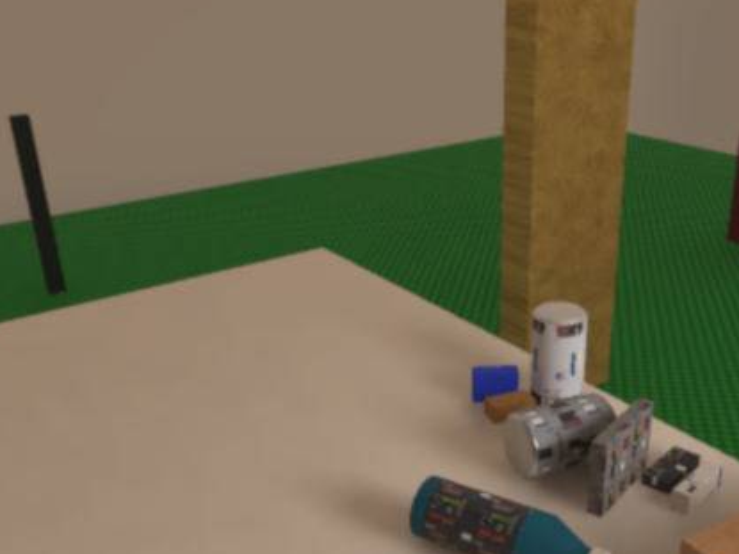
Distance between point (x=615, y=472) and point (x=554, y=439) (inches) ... 2.9 inches
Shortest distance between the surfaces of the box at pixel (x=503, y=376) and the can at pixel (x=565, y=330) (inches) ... 0.6 inches
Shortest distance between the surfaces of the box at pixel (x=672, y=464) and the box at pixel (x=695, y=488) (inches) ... 0.5 inches
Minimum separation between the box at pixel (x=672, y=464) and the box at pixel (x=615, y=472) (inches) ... 0.3 inches
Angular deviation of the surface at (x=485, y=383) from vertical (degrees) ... 0 degrees
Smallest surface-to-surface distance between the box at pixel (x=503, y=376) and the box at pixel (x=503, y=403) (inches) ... 0.5 inches
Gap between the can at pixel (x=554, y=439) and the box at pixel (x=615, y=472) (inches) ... 0.4 inches
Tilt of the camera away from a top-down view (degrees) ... 69 degrees
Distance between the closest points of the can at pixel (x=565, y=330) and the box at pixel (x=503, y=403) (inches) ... 0.5 inches
